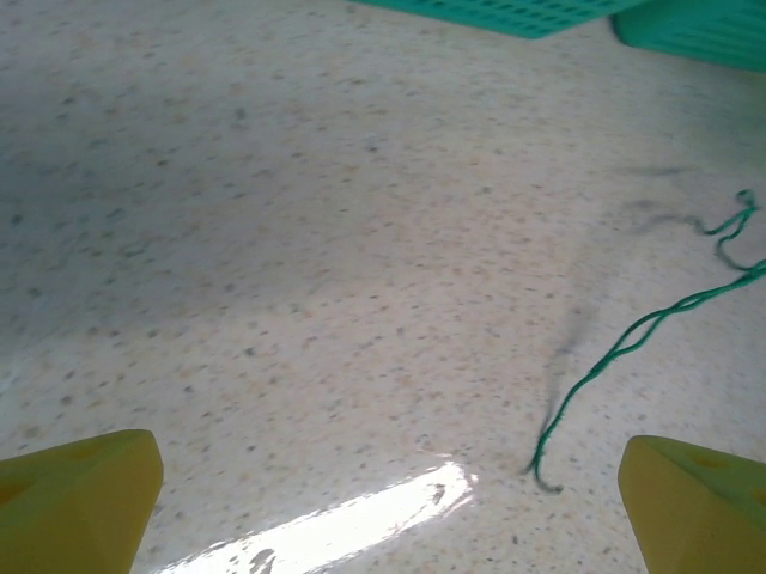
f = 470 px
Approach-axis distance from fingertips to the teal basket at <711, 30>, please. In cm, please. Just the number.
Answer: 27.7
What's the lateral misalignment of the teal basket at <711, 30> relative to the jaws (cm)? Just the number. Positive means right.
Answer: +20.6
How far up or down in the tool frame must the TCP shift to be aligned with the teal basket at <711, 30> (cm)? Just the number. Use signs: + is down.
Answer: -8.5
